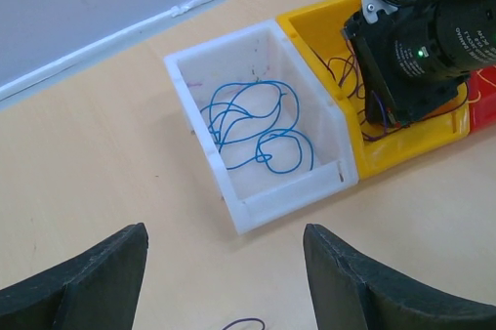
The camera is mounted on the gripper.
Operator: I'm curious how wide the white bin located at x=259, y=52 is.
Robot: Just about 11.9 cm.
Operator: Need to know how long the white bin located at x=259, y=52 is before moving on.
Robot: That's around 18.3 cm.
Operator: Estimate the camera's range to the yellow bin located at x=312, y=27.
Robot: About 40.2 cm.
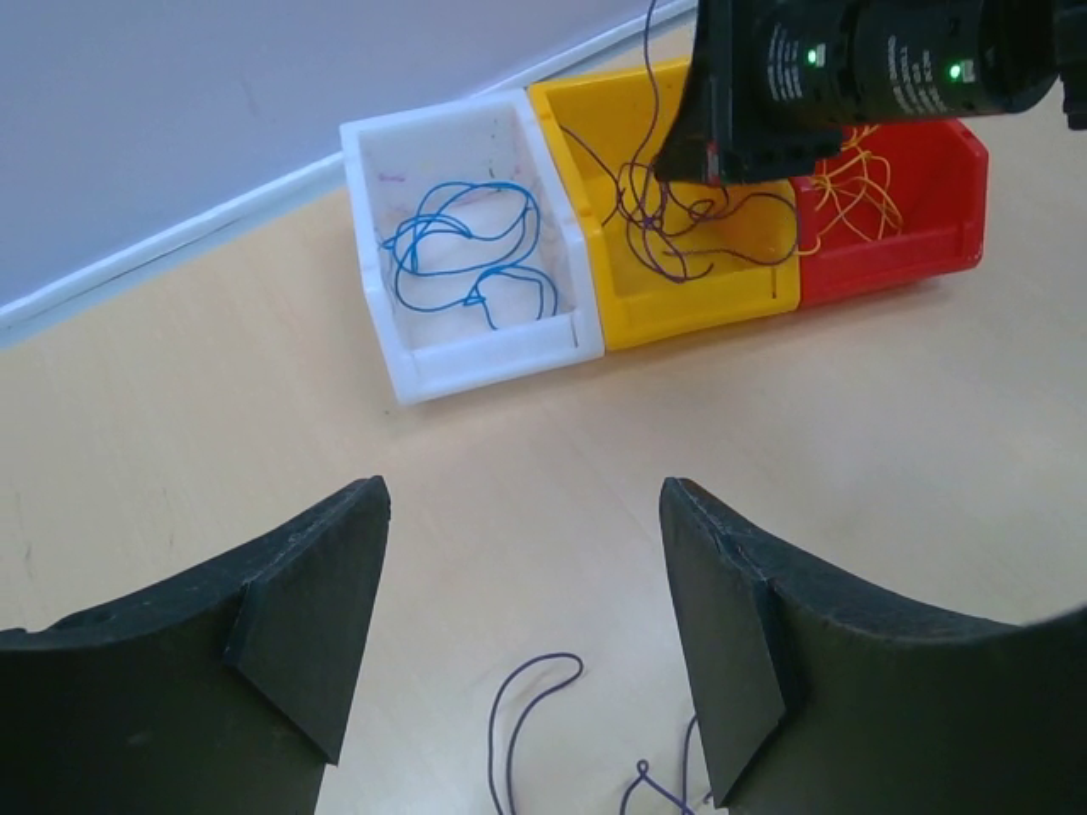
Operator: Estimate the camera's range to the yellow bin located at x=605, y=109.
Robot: About 43.8 cm.
